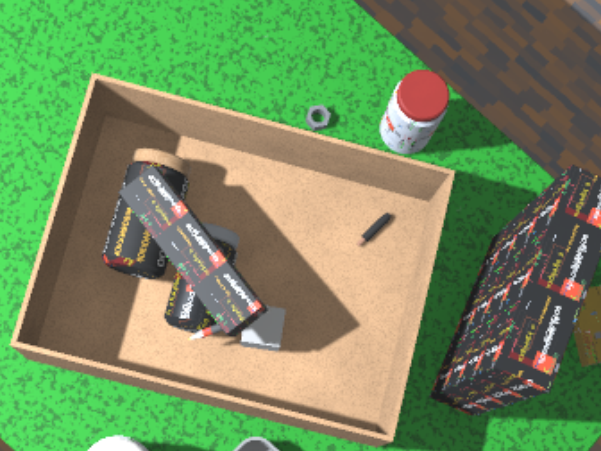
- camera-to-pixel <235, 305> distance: 3.8 ft
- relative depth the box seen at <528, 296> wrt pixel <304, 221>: -1.0 ft
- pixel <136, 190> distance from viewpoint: 4.0 ft
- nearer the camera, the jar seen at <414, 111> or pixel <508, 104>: The jar seen at <414, 111>
